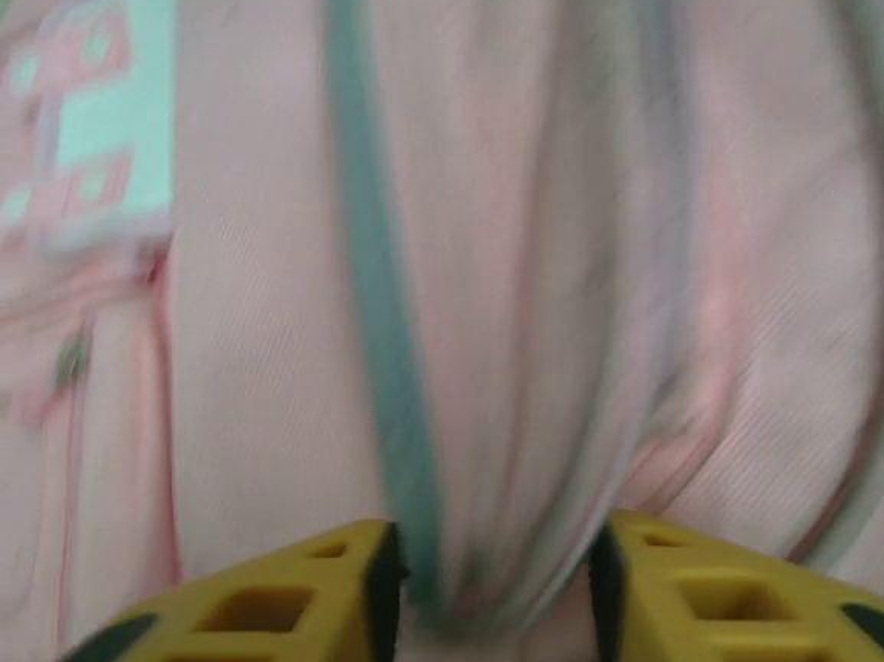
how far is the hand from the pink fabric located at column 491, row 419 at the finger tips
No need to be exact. around 0.03 meters
